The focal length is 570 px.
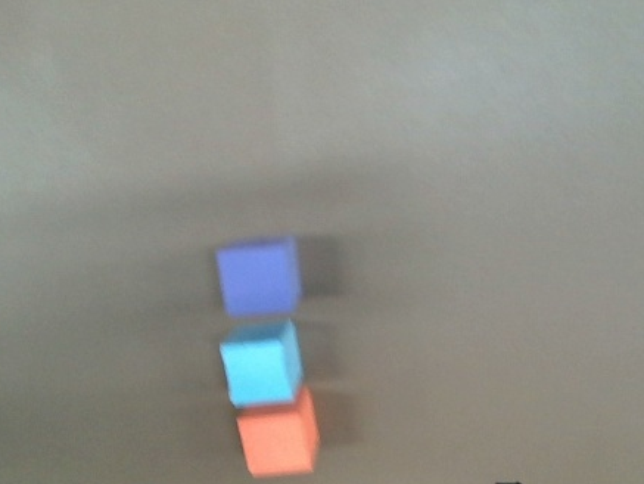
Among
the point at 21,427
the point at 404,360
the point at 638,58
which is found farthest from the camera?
the point at 21,427

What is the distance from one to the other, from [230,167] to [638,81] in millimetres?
385

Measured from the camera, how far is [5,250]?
0.614 metres

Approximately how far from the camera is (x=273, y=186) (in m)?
0.565

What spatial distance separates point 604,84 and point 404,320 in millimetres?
289

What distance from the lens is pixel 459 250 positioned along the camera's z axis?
1.817ft

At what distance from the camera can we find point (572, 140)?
1.706 ft

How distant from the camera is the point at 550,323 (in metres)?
0.556

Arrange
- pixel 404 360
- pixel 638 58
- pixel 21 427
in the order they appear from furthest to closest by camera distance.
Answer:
pixel 21 427
pixel 404 360
pixel 638 58

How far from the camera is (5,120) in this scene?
585mm

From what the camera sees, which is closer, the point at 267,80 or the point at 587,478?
the point at 267,80

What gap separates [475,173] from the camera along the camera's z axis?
21.16 inches

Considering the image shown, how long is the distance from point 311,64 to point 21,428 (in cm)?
51.6

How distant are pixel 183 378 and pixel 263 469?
13.4 centimetres

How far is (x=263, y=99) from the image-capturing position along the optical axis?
550 millimetres

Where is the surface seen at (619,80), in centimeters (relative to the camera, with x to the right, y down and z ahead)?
(26.9, -14.6, 50.5)

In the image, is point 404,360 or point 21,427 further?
point 21,427

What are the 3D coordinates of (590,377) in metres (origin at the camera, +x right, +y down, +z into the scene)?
(0.278, 0.139, 0.561)

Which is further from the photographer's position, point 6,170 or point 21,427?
point 21,427

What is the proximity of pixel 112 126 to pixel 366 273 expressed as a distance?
283 mm

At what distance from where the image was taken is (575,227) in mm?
535

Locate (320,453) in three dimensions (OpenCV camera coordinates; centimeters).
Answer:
(-0.1, 23.5, 61.9)

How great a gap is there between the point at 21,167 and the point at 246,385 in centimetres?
31.3
